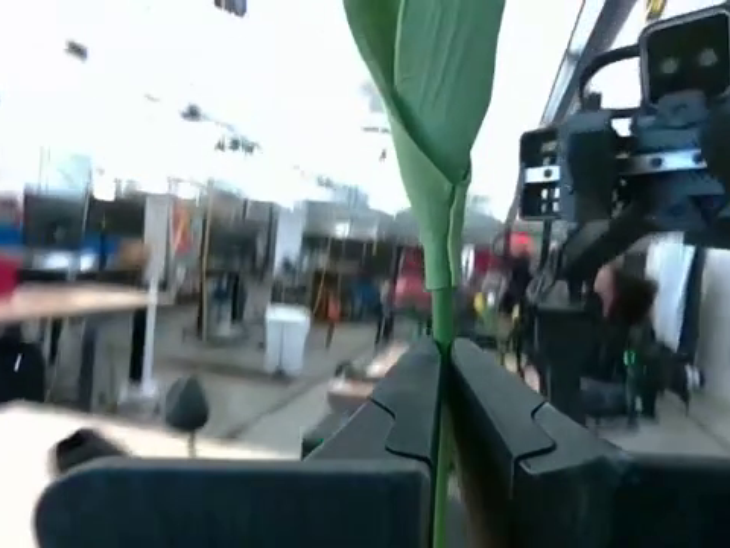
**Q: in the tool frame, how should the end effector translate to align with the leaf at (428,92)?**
left by 0.005 meters, up by 0.057 meters

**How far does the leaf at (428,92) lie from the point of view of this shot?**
about 0.092 meters

